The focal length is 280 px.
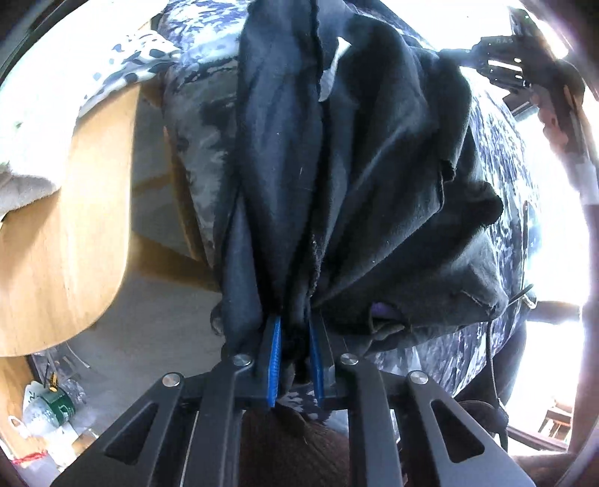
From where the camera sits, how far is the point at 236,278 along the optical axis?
0.313 ft

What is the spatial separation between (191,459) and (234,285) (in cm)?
6.3

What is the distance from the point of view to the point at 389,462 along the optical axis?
4.2 centimetres

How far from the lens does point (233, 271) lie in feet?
0.31

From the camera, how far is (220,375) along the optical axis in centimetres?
6.9

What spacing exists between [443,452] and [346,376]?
35mm

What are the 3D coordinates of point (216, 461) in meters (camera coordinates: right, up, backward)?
(-0.017, -0.041, -0.043)

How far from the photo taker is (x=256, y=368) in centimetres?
7.3

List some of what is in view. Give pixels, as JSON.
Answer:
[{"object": "wooden chair", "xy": [56, 243]}, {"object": "floor", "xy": [162, 331]}, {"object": "black garment", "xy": [374, 169]}]

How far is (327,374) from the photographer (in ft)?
0.23

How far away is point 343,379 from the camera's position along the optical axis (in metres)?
0.07

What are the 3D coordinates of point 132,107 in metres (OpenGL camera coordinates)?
(-0.138, 0.129, -0.163)

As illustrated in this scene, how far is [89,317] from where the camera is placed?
0.495 ft
